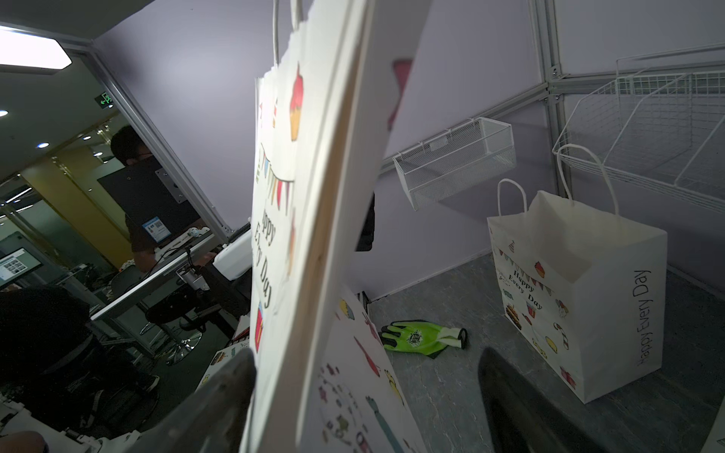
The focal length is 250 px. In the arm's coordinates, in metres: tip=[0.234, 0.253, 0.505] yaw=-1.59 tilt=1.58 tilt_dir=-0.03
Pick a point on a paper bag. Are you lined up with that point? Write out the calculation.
Paper bag: at (313, 234)
Spot straight below the gripper: (365, 365)
Error right in the picture ≈ 0.011 m, ignoring height (the point only appears left of the landing spot because of the viewpoint)
Error up in the picture ≈ -0.006 m, ignoring height (the point only appears above the landing spot because of the viewpoint)
Picture right, in the arm's axes = (cos(yaw), sin(yaw)) = (cos(-1.59), sin(-1.59)) = (-0.019, -1.000)
Picture up, in the arm's axes = (-sin(yaw), cos(yaw)) = (1.000, -0.019)
Move = error right × picture right + error up × picture up = 0.011 × (-0.019, -1.000) + (-0.006) × (1.000, -0.019) = (-0.006, -0.011) m
Goal = tip + move = (0.234, 0.253) + (-0.006, -0.011) = (0.228, 0.242) m
Length of the move = √((-0.006)² + (-0.011)²) = 0.013 m
Lined up (within 0.02 m)? 0.013 < 0.02, so yes
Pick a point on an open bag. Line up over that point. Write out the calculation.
Open bag: at (576, 298)
Spot straight below the gripper: (365, 365)
Error right in the picture ≈ 0.197 m
Error up in the picture ≈ 0.204 m
Picture right, in the arm's axes = (cos(yaw), sin(yaw)) = (cos(-1.59), sin(-1.59)) = (-0.019, -1.000)
Picture up, in the arm's axes = (-sin(yaw), cos(yaw)) = (1.000, -0.019)
Move = error right × picture right + error up × picture up = 0.197 × (-0.019, -1.000) + 0.204 × (1.000, -0.019) = (0.200, -0.201) m
Goal = tip + move = (0.234, 0.253) + (0.200, -0.201) = (0.434, 0.052) m
Length of the move = √(0.200² + (-0.201)²) = 0.284 m
Lined up before moving (within 0.02 m)? 0.284 ≥ 0.02, so no
